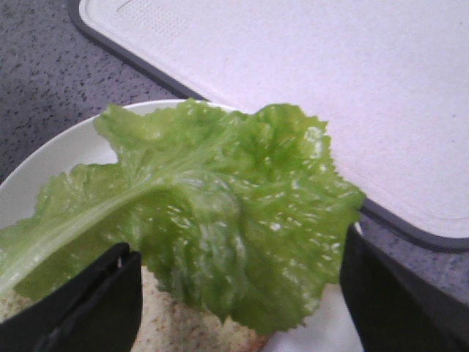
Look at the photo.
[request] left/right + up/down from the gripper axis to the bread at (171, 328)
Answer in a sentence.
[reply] The gripper should go 2.7 cm to the left and 4.1 cm down.
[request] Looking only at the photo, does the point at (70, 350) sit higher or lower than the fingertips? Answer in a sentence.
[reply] The point at (70, 350) is lower in the photo.
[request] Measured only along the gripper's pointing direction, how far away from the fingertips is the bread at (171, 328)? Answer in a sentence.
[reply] The along-axis distance from the fingertips to the bread at (171, 328) works out to 1.6 cm.
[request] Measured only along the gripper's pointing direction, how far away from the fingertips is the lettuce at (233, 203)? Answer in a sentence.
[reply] The along-axis distance from the fingertips to the lettuce works out to 2.9 cm.
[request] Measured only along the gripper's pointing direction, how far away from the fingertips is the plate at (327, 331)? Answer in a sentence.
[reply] The along-axis distance from the fingertips to the plate at (327, 331) works out to 2.6 cm.
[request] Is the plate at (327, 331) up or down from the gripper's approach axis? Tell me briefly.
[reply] It's down in the gripper's frame.
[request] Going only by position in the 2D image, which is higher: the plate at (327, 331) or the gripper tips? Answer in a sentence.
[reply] The gripper tips are higher in the 2D image.
